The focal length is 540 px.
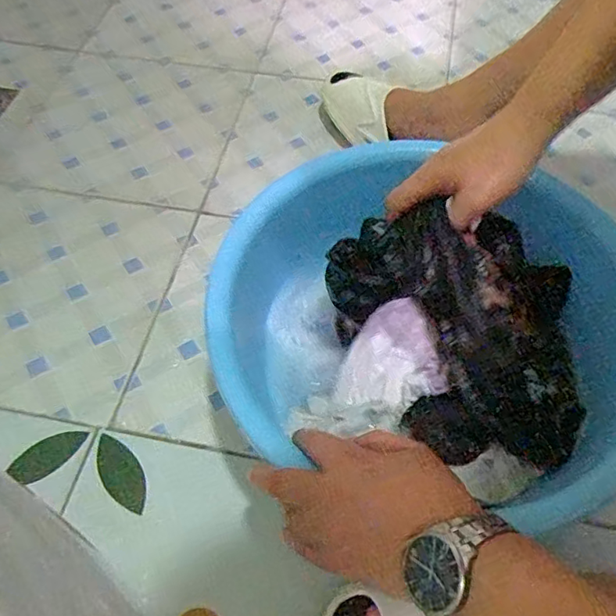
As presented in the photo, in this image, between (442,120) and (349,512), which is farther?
(442,120)

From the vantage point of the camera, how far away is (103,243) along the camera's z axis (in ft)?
2.17

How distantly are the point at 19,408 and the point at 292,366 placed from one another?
0.28 metres

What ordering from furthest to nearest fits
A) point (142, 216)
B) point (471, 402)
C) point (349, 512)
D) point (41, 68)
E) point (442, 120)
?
point (41, 68), point (142, 216), point (442, 120), point (471, 402), point (349, 512)

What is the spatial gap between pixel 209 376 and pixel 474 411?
0.27m

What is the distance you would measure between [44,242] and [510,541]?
23.83 inches

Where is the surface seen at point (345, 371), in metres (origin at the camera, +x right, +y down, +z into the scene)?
(0.036, 0.061, 0.516)

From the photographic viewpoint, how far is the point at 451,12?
0.93 m

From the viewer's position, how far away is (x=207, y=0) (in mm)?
954

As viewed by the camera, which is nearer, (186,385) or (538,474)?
(538,474)

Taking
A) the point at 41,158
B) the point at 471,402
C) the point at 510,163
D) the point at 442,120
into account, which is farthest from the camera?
the point at 41,158

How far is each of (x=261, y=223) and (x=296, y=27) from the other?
56.7 centimetres

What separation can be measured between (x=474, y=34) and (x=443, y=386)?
692 millimetres

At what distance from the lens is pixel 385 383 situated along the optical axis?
50.2 cm

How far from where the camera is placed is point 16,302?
2.024ft

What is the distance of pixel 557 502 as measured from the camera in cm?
43.9

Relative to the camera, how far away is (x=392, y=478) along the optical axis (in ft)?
1.10

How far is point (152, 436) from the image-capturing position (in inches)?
20.84

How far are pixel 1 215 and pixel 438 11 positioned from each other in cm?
77.4

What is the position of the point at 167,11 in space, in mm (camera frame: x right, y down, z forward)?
(-252, -532, 962)

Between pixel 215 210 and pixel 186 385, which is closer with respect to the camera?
pixel 186 385

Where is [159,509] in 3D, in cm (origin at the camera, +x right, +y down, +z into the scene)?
(-13.6, 18.4, 48.9)

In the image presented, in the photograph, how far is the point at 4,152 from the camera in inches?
30.05
